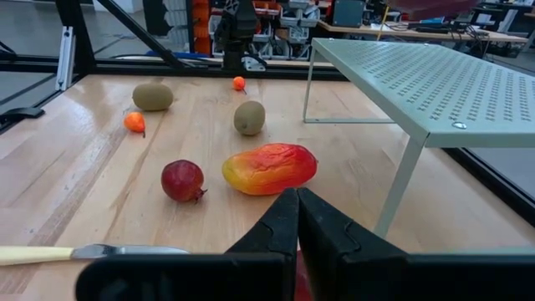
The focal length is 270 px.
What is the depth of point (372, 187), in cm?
37.3
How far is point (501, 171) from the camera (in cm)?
39.1
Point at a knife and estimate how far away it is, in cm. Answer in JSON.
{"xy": [15, 255], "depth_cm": 24.4}
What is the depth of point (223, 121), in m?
0.51
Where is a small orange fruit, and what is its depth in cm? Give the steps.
Position in the image: (135, 120)
Opposite edges: (125, 117), (145, 126)
Apparent size = sqrt((145 - 125)**2 + (126 - 117)**2) = 22 px
Physical size ~ 3.5 cm
Distance = focal length * physical size / apparent size = 270 * 3.5 / 22 = 43.0 cm
